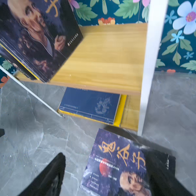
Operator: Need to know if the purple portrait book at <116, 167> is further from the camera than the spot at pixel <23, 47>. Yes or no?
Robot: Yes.
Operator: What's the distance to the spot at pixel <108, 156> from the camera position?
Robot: 30.3 centimeters.
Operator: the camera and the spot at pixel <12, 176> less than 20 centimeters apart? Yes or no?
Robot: No.
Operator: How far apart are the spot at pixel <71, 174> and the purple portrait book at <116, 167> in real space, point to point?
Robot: 13.1 centimeters.
